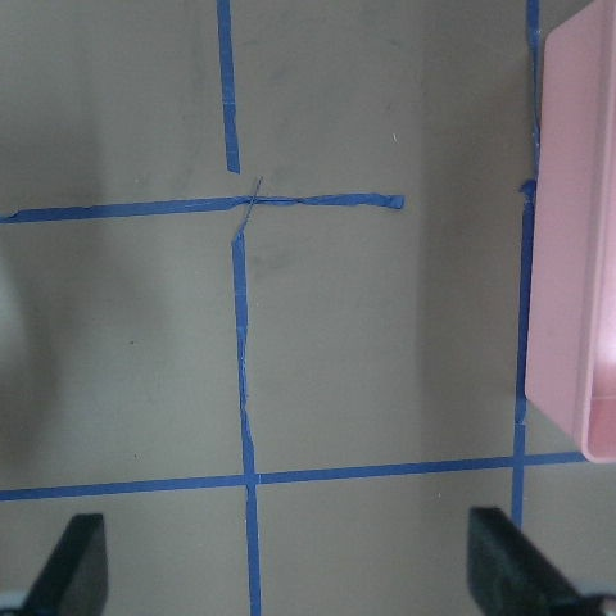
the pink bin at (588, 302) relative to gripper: 0.220 m to the right, 0.038 m up, 0.246 m forward
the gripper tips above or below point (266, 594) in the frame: above
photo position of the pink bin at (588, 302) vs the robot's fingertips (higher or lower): higher
